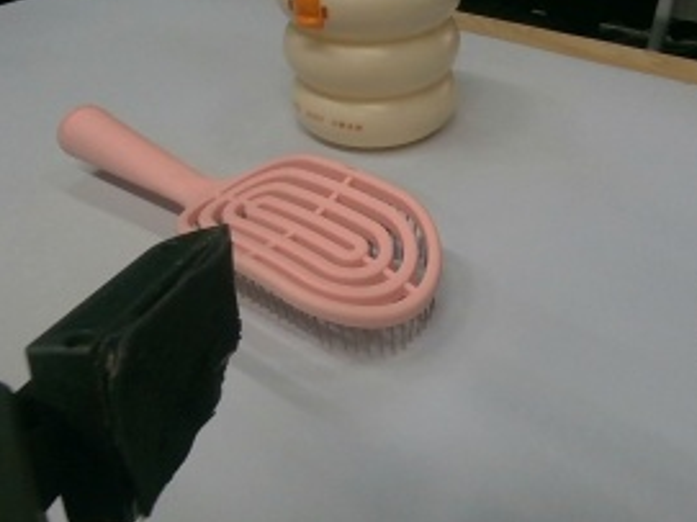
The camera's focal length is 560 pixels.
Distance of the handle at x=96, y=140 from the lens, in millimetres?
Approx. 283 millimetres
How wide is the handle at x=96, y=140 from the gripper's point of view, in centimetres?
Approx. 2.3 centimetres
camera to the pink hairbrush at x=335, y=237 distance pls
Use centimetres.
Approx. 22.5 centimetres
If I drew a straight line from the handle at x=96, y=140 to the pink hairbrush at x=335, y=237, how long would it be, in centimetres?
Approx. 15.0 centimetres
